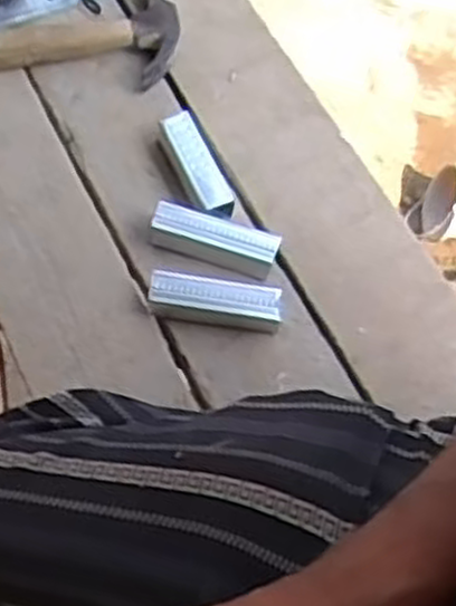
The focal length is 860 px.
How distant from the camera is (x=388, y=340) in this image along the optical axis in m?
0.701

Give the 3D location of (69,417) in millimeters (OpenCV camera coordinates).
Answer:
(-116, 84, 627)

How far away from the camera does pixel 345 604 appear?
0.371 m

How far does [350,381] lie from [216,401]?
0.348ft

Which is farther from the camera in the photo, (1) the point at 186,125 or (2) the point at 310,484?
(1) the point at 186,125

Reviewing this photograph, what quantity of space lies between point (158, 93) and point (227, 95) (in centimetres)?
6.5

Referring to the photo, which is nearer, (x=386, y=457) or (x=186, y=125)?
(x=386, y=457)

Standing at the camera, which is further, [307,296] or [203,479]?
[307,296]

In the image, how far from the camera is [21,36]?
2.572 ft

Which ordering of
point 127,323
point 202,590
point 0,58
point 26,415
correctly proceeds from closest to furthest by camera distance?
point 202,590, point 26,415, point 127,323, point 0,58

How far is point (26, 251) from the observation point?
28.19 inches

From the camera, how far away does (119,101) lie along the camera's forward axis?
2.608 ft

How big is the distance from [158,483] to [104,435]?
66 millimetres

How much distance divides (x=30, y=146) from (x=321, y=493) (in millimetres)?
431

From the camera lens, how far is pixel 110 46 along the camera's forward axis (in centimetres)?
81.0

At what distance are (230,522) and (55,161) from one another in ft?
1.297

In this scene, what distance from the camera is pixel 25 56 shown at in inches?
31.18

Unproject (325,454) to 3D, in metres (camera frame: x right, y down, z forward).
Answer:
(0.058, 0.091, 0.527)

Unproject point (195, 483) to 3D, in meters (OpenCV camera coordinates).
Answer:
(-0.020, 0.109, 0.527)

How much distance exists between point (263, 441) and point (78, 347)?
0.681ft

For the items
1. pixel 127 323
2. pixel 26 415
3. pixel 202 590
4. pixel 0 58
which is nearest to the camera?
pixel 202 590

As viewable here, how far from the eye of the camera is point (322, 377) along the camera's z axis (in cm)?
68.9

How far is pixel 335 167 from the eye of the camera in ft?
2.502
